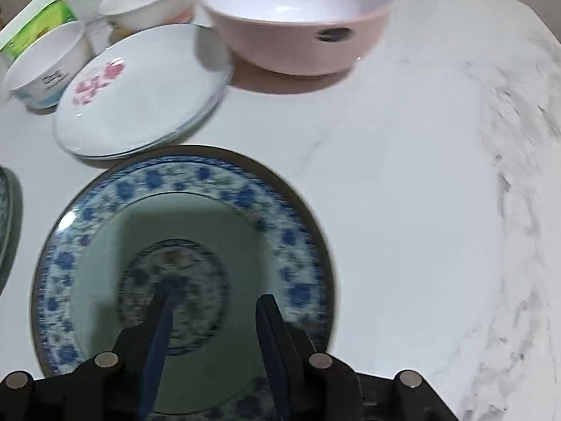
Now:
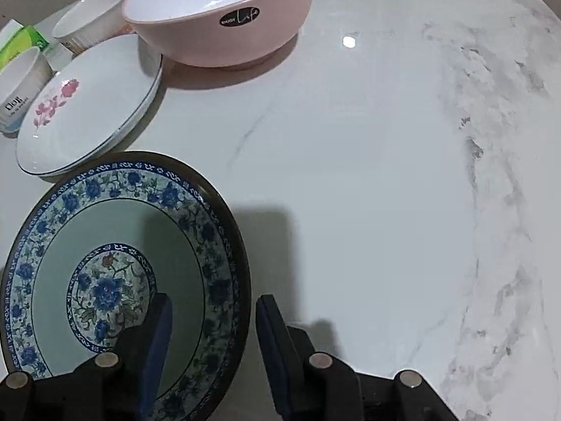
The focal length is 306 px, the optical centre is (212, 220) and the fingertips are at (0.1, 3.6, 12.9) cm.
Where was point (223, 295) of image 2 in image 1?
[304, 298]
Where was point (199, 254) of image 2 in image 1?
[278, 257]
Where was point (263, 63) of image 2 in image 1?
[326, 77]
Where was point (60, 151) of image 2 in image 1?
[107, 135]
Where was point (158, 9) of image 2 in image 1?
[240, 6]
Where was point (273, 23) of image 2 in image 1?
[357, 46]
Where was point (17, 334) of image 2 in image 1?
[52, 329]
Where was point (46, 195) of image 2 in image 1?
[95, 180]
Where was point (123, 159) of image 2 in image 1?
[193, 152]
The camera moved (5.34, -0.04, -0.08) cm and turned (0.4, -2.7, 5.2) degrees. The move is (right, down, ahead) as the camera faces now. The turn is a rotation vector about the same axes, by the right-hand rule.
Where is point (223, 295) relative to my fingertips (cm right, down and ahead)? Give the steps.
Match in image 1: (304, 298)
Lens distortion: small
Corrected for the turn = (304, 298) rotated by (-0.4, 2.7, -5.2) degrees = (327, 292)
Shift in x = 327 - 223 = 104 px
Pixels from centre = 327 - 212 = 115 px
Depth = (focal length * move right - pixels from centre * move ahead) / shift = (306 * 5.34 - 115 * (-0.08)) / 104 = (1634.04 - (-9.2)) / 104 = 1643.24 / 104 = 15.8 cm
Right of the camera = (x - centre x) * depth / focal length = (223 - 212) * 15.8 / 306 = 0.6 cm
Down from the camera = (y - centre y) * depth / focal length = (295 - 220) * 15.8 / 306 = 3.9 cm
From the fingertips = (right, down, depth) - fingertips = (0.6, 3.9, 15.8) - (0.1, 3.6, 12.9) = (0.5, 0.3, 2.9) cm
Is that point where the fingertips would close? no
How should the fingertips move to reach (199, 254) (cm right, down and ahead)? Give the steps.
Match in image 1: (278, 257)
Lens distortion: small
Corrected for the turn = (278, 257) rotated by (-0.4, 2.7, -5.2) degrees = (297, 253)
Shift in x = 297 - 199 = 98 px
Pixels from centre = 297 - 212 = 85 px
Depth = (focal length * move right - pixels from centre * move ahead) / shift = (306 * 5.34 - 85 * (-0.08)) / 98 = (1634.04 - (-6.8)) / 98 = 1640.84 / 98 = 16.7 cm
Right of the camera = (x - centre x) * depth / focal length = (199 - 212) * 16.7 / 306 = -0.7 cm
Down from the camera = (y - centre y) * depth / focal length = (254 - 220) * 16.7 / 306 = 1.9 cm
From the fingertips = (right, down, depth) - fingertips = (-0.7, 1.9, 16.7) - (0.1, 3.6, 12.9) = (-0.8, -1.7, 3.8) cm
Is that point where the fingertips would close? no
